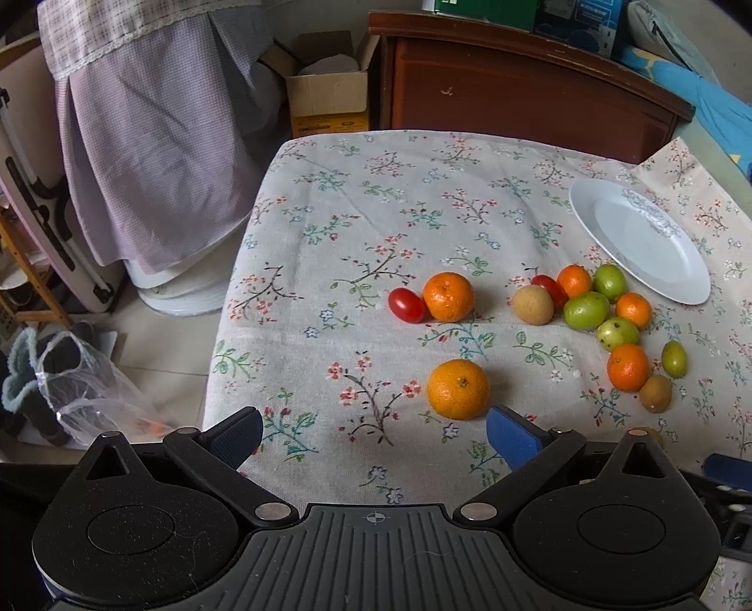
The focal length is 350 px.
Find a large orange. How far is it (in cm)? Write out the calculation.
Location: (458, 390)
Opposite edges: (426, 390), (490, 390)
Size in the image = 490 - 426 = 64 px
True size: about 3.5 cm
Depth = focal length * true size / size in the image = 350 * 3.5 / 64 = 19.1 cm
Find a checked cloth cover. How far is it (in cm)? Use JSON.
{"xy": [150, 132], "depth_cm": 36.3}
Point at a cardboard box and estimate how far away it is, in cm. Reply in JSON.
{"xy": [327, 101], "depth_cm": 46.2}
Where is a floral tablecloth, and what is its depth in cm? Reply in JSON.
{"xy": [376, 225], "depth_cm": 29.4}
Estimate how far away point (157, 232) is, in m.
0.46
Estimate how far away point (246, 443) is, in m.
0.12
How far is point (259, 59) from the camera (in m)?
0.41
